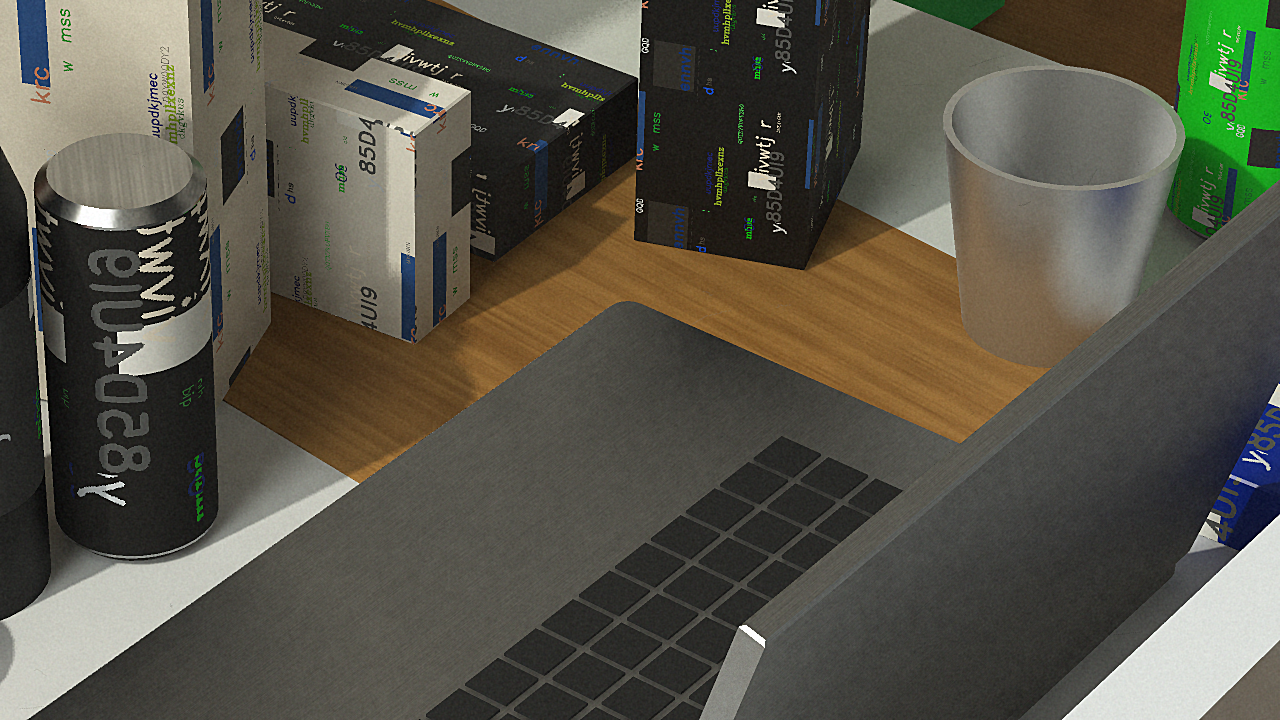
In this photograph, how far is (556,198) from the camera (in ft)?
4.823

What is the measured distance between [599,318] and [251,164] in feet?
0.441

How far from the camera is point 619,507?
4.292 feet

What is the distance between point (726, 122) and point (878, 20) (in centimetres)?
19.8

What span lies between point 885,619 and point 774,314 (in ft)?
1.364

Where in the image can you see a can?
(128, 344)

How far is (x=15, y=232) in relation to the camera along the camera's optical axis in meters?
1.205

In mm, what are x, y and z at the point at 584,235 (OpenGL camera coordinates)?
(-20, 45, -1465)

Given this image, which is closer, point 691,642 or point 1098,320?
point 691,642

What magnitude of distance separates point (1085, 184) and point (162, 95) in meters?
0.343

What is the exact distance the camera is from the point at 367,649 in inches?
48.96

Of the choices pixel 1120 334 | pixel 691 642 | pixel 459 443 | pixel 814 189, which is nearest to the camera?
pixel 1120 334

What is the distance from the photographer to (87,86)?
50.87 inches

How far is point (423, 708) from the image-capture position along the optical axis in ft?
4.005

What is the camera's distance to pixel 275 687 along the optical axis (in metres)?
1.227

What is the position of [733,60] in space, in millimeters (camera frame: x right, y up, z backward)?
(33, 105, -1409)

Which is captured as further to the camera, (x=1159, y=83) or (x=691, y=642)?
(x=1159, y=83)

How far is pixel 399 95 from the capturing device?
137.5cm
